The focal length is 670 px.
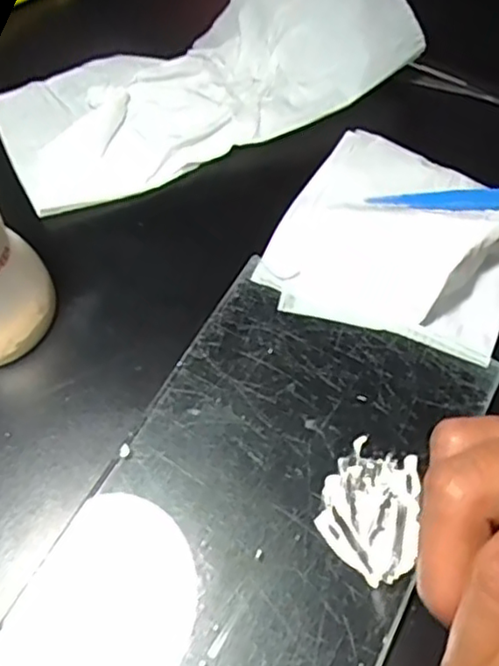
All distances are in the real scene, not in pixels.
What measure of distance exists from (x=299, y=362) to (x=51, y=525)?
0.100 meters

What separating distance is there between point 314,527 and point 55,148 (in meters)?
0.192

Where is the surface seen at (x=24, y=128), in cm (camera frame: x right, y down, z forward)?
(-10.0, -9.1, 29.3)

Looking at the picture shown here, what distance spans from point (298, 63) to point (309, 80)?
0.034 ft

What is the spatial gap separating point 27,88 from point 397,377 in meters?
0.212

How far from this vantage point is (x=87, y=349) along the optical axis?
0.815 ft

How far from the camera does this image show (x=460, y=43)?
0.598m

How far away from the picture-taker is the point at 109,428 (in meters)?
0.232

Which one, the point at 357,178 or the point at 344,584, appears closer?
the point at 344,584

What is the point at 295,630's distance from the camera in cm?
20.1

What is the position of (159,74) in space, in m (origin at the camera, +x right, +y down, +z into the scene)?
(-0.041, -0.118, 0.300)

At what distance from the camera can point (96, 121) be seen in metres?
0.291

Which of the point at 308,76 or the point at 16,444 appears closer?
the point at 16,444

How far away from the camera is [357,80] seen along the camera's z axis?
0.962ft

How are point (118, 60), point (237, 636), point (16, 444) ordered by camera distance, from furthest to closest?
1. point (118, 60)
2. point (16, 444)
3. point (237, 636)

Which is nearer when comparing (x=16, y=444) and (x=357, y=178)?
(x=16, y=444)

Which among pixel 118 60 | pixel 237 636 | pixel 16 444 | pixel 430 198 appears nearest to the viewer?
pixel 237 636

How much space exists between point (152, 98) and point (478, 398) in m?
0.188

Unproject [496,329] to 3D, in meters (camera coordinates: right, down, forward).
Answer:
(0.091, -0.001, 0.249)

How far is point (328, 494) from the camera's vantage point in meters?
0.219

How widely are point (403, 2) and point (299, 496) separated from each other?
0.714 ft

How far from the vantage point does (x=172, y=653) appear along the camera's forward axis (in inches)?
7.75

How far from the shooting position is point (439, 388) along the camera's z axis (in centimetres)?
23.9
